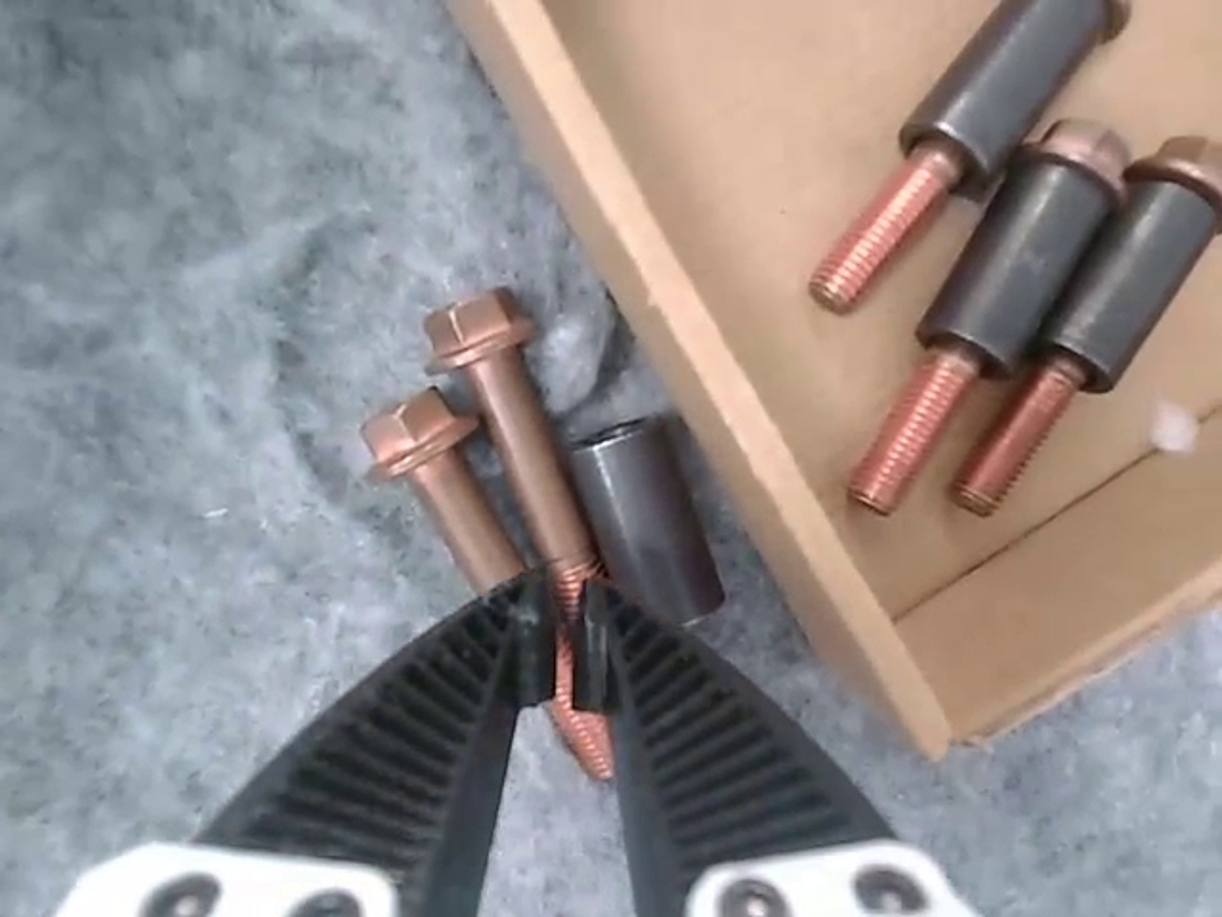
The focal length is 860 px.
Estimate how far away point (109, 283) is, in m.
0.144
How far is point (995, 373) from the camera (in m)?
0.155
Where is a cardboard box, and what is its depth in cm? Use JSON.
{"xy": [726, 409], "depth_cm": 11.7}
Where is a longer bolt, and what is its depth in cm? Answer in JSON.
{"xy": [518, 430], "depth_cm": 14.6}
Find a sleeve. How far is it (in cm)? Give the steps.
Location: (648, 518)
Edge pixels: (599, 543), (696, 509)
Apparent span = sqrt((696 - 599)**2 + (543 - 509)**2) = 103 px
True span ~ 1.8 cm
Depth = focal length * true span / apparent span = 860 * 1.8 / 103 = 15.0 cm
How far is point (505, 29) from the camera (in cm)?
10.8
